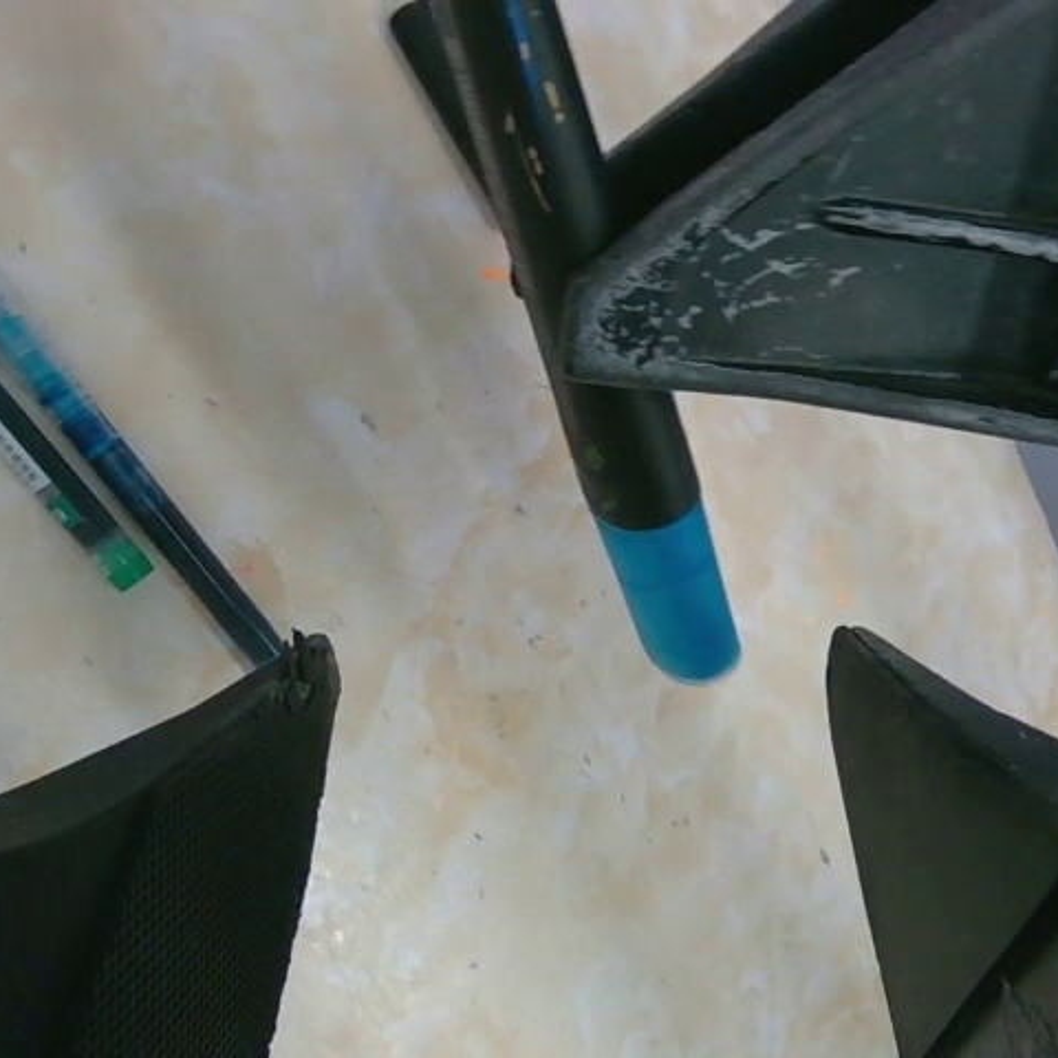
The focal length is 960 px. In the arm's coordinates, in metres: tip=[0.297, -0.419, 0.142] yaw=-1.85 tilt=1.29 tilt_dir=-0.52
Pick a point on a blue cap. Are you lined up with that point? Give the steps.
Blue cap: at (666, 567)
Going straight down, the gripper lands at: (276, 729)
Gap right in the image ≈ 0.000 m
Gap up in the image ≈ 0.009 m
Image right, in the arm's axes = (cos(yaw), sin(yaw)) = (cos(-1.85), sin(-1.85)) = (-0.276, -0.961)
Image up, in the arm's axes = (-sin(yaw), cos(yaw)) = (0.961, -0.276)
Move = gap right × image right + gap up × image up = 0.000 × (-0.276, -0.961) + 0.009 × (0.961, -0.276) = (0.009, -0.002) m
Goal = tip + move = (0.297, -0.419) + (0.009, -0.002) = (0.306, -0.421) m
Distance to move = √(0.009² + (-0.002)²) = 0.009 m
Lined up (within 0.02 m)? 0.009 < 0.02, so yes
